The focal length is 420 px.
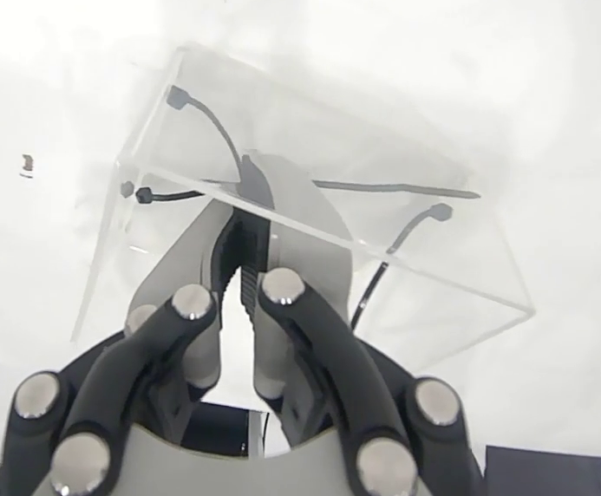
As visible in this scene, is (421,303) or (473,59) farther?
(421,303)

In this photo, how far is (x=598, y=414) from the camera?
0.864ft

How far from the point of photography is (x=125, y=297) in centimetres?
18.3

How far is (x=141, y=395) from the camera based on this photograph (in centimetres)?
7.1

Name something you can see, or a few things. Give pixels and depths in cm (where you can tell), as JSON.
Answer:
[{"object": "small dark scrap", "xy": [25, 167], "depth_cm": 12.1}, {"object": "small clear plastic box", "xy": [421, 231]}]

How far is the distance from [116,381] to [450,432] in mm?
55

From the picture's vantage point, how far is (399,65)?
0.316ft

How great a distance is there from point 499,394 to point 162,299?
0.214m

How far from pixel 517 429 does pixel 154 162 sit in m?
0.279

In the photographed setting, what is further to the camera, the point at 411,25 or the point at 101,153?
the point at 101,153

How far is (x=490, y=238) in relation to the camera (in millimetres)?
145

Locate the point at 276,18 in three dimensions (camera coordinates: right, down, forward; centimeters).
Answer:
(-0.4, -5.1, 8.6)

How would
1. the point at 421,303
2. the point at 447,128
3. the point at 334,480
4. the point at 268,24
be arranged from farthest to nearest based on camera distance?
the point at 421,303, the point at 447,128, the point at 268,24, the point at 334,480

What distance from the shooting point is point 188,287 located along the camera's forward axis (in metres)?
0.087

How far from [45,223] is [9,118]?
0.049 m

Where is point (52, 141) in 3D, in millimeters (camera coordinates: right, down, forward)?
(-75, -32, 112)

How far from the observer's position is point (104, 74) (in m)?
0.095

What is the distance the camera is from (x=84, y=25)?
85mm
